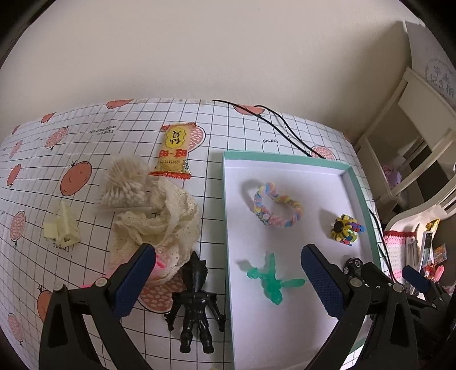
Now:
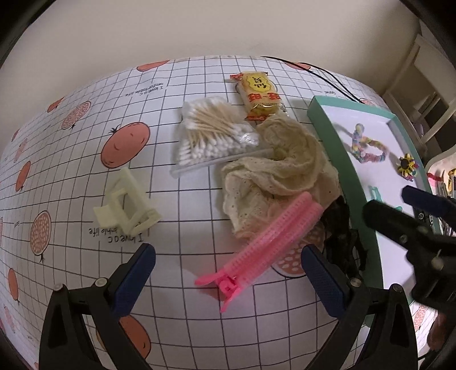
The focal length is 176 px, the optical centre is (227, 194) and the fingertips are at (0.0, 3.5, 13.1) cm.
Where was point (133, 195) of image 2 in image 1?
[62, 222]
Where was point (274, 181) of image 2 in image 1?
[137, 235]
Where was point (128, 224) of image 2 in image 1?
[59, 240]
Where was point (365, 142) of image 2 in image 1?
[283, 201]
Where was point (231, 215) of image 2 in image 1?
[111, 251]
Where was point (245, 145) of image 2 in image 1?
[133, 201]
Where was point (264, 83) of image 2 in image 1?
[180, 138]
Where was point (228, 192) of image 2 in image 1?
[114, 234]
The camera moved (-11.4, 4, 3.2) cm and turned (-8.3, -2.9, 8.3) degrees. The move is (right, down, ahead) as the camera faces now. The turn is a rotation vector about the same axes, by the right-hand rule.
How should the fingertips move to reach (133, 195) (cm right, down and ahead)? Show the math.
Same point in image 1: (62, 222)
Lens distortion: too large to triangulate
Estimated depth ~ 12.3 cm
Right of the camera ~ -7.3 cm
Down from the camera ~ 0.1 cm
Offset = (right, down, depth) - fingertips = (-7.3, 0.1, 12.3) - (0.0, 3.5, 13.1) = (-7.3, -3.4, -0.8) cm
If I closed now, would that point be between the fingertips? no
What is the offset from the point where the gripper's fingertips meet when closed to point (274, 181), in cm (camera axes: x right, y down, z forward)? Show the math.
Same point in image 1: (137, 235)
Lens distortion: too large to triangulate
Estimated depth ~ 13.3 cm
Right of the camera = (x - centre x) * depth / focal length = (274 - 227) * 13.3 / 176 = 3.6 cm
Down from the camera = (y - centre y) * depth / focal length = (181 - 194) * 13.3 / 176 = -1.0 cm
Offset = (right, down, depth) - fingertips = (3.6, -1.0, 13.3) - (0.0, 3.5, 13.1) = (3.6, -4.5, 0.2) cm
If I closed now, would that point be between the fingertips? no
